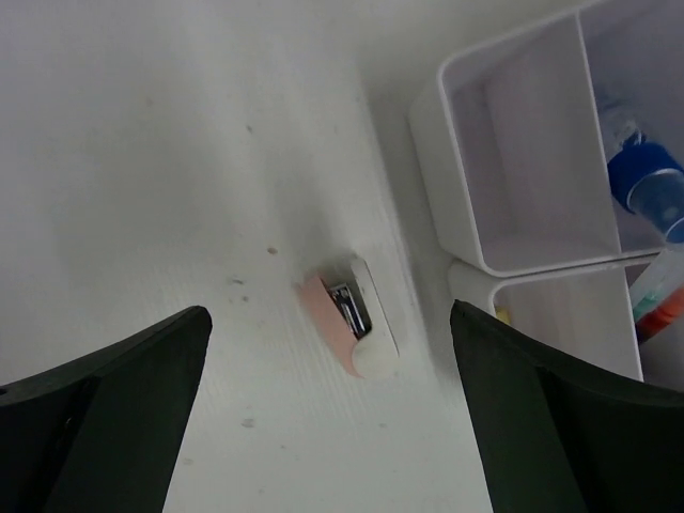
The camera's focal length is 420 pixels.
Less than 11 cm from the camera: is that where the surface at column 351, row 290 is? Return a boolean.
False
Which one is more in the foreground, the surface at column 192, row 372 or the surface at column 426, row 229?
The surface at column 192, row 372
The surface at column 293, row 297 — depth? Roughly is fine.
25 cm
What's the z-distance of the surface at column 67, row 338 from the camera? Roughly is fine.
25 cm
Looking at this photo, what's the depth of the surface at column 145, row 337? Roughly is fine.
11 cm
